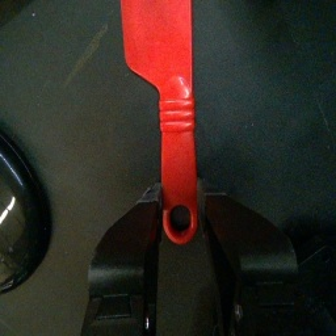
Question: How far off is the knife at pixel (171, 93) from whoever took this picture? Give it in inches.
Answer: It's about 5.0 inches away.

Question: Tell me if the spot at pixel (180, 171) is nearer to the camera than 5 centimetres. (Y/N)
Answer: N

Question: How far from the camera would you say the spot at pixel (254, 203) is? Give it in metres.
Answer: Somewhere near 0.150 metres.

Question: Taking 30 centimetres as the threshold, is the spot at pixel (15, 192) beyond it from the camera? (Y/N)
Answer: N

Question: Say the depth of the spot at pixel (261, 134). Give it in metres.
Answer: Roughly 0.138 metres.

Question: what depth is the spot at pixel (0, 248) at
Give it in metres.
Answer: The spot at pixel (0, 248) sits about 0.140 metres away.

